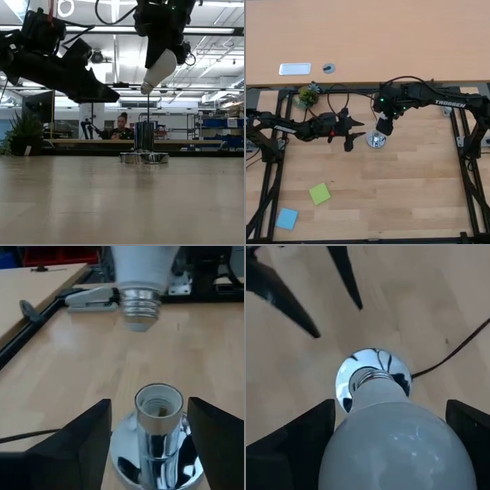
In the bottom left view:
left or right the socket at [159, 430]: right
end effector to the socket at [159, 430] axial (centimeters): 5.4
